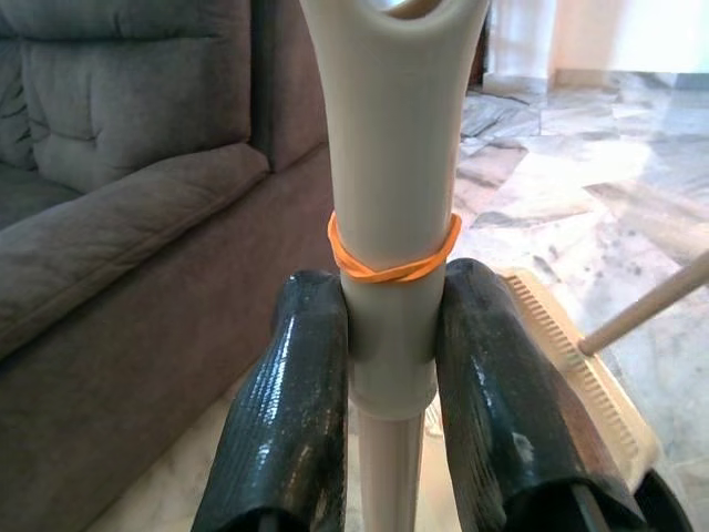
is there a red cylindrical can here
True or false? False
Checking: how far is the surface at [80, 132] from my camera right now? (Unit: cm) 92.3 cm
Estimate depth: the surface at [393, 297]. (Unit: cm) 8.0 cm
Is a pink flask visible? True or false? False
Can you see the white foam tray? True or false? False
